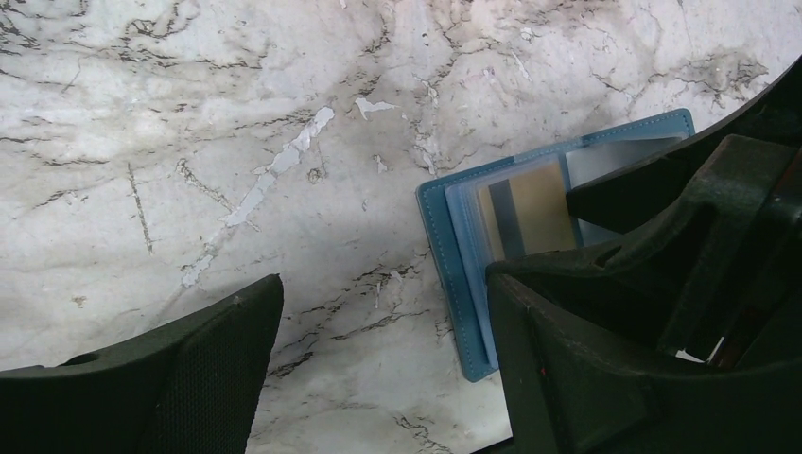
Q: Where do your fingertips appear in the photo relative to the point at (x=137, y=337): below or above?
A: above
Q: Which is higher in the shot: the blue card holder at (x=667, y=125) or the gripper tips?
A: the blue card holder at (x=667, y=125)
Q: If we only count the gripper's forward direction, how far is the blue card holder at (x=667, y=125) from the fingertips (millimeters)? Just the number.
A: 125
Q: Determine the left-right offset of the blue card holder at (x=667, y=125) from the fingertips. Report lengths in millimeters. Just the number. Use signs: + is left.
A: -167
